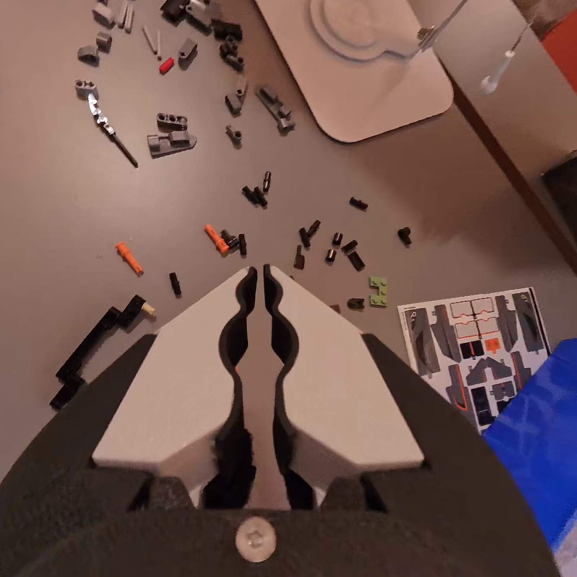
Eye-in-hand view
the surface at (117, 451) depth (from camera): 6.1 cm.
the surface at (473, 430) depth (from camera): 7.2 cm.
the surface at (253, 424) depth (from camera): 24.4 cm.
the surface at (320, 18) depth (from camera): 33.6 cm.
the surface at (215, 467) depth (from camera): 7.0 cm.
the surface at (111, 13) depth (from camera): 26.8 cm.
